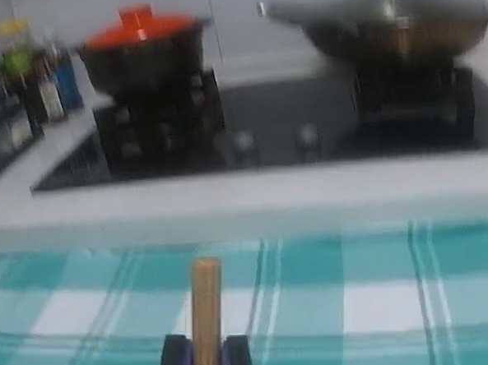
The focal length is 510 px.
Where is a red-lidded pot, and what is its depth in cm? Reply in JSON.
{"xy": [145, 53], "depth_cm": 76.1}
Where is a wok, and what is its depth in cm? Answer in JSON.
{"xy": [387, 27], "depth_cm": 60.3}
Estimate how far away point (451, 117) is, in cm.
67.9
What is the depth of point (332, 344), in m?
0.445
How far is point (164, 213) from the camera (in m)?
0.615
